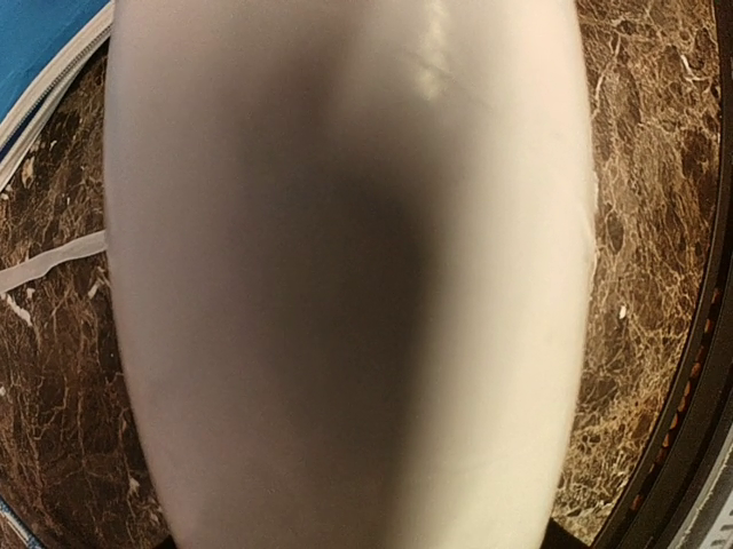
Is the separation between point 20,337 and the camera under 3 inches? Return a boolean.

false

If I'm looking through this camera, how far away is point 92,390 (inches)? Just the number.

5.9

Along the viewing direction, how far away is point 616,518 (inches)? Just the number.

5.2

